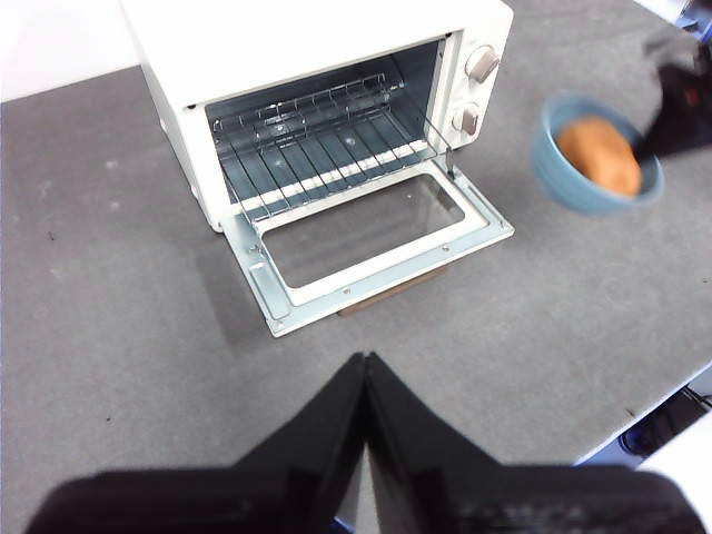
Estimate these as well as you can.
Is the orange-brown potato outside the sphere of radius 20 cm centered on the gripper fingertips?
yep

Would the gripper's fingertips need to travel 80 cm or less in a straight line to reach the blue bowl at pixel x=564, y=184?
yep

